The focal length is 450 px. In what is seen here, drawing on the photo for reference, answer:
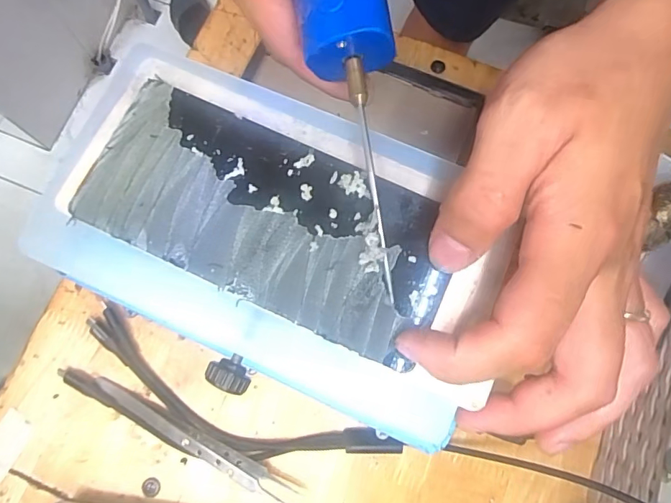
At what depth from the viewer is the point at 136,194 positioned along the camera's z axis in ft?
0.601

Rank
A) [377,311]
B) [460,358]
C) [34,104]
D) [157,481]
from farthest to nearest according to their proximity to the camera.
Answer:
[34,104]
[157,481]
[377,311]
[460,358]

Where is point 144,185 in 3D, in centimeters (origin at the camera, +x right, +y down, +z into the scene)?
(-7.9, -2.7, 18.4)

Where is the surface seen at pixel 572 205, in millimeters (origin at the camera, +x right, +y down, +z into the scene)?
(77, -15, 151)

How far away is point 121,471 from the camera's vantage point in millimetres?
281

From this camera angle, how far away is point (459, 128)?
342 mm

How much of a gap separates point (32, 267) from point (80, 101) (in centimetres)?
41.1

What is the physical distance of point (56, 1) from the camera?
91.1cm

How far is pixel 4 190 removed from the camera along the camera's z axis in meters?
1.008

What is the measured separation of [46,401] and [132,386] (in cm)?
5.6

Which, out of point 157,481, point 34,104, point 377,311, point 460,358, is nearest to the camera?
point 460,358

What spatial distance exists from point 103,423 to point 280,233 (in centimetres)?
20.2

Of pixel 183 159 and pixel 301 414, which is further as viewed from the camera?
pixel 301 414

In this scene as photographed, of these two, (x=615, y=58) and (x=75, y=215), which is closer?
(x=615, y=58)

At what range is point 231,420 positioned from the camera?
292mm

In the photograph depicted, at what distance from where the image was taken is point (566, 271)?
0.482ft

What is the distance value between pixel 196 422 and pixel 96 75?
1.078 meters

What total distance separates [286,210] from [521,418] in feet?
0.392

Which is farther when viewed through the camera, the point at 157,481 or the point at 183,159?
the point at 157,481

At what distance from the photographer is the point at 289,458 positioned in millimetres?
287

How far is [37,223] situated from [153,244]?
101.8 cm

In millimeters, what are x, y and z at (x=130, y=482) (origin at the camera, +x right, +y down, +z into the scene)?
(-128, 145, 279)

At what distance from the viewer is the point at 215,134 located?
0.192 m
